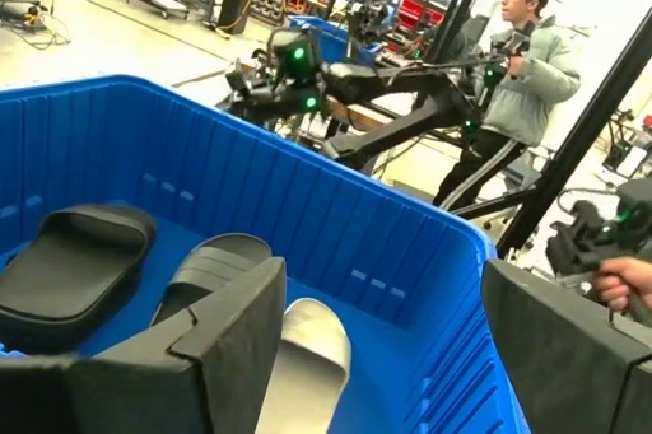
Depth-wise, along the approach, the light grey slide at (311, 364) lies in front of the fingers by 28.9 cm.
The end effector points straight at the light grey slide at (311, 364) after shifting 6.2 cm to the left and 27.6 cm down.
